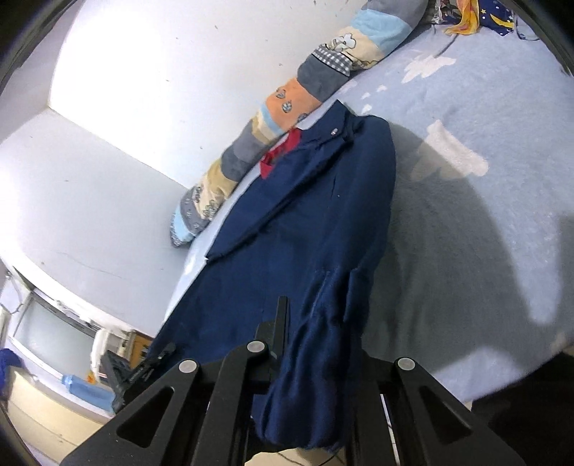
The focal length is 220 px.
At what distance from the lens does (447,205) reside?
155 mm

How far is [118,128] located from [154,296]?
4.053 feet

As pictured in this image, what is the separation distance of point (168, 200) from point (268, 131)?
1024 mm

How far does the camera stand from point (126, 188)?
1152 mm

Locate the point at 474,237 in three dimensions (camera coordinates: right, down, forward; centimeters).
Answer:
(13.9, -0.5, 12.5)

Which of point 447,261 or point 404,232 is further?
point 404,232

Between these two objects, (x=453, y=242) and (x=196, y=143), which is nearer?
(x=453, y=242)

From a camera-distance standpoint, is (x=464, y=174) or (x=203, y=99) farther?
(x=203, y=99)

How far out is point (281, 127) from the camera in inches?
27.20

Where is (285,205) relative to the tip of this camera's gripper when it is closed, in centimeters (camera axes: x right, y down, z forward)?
(-1.1, -9.7, 22.0)

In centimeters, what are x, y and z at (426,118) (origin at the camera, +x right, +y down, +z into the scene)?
(17.6, -16.5, 21.5)

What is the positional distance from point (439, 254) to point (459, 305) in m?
0.045

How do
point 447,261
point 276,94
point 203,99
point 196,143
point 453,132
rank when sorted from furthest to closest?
point 196,143 → point 203,99 → point 276,94 → point 453,132 → point 447,261

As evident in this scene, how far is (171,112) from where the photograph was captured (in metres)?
1.065

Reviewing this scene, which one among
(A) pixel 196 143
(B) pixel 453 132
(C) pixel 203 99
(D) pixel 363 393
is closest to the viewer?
(D) pixel 363 393

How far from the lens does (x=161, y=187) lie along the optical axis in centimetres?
137.3

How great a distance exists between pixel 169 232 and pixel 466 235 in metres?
1.449

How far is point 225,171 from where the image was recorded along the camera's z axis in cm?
85.4

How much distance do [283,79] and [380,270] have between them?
1.215 m

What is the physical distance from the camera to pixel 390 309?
158 millimetres

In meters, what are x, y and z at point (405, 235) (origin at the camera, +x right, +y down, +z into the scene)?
(0.103, -0.008, 0.179)

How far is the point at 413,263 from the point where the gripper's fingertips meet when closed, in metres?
0.106

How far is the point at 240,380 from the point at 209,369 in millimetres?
17

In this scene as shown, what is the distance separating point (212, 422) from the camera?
0.042 metres

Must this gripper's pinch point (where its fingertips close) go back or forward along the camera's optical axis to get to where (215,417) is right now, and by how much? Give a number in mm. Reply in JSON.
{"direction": "back", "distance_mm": 85}

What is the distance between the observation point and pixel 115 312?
2.647ft

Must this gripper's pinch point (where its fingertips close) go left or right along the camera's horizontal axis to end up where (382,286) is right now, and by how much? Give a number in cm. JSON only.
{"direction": "right", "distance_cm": 7.7}
